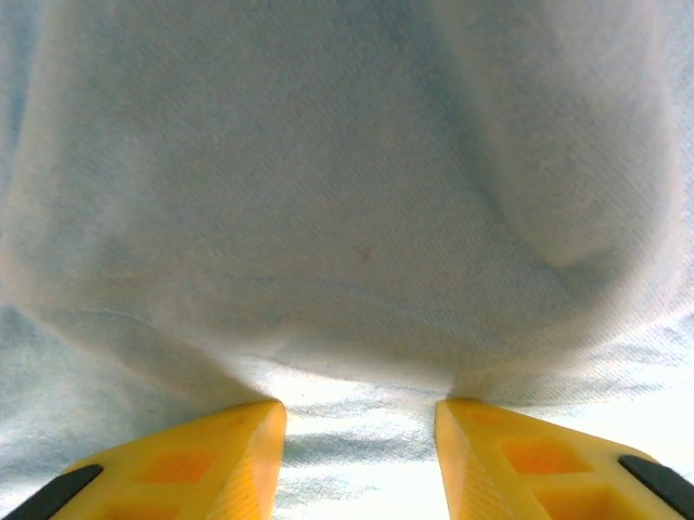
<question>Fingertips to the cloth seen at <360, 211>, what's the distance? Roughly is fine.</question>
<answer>5 cm</answer>
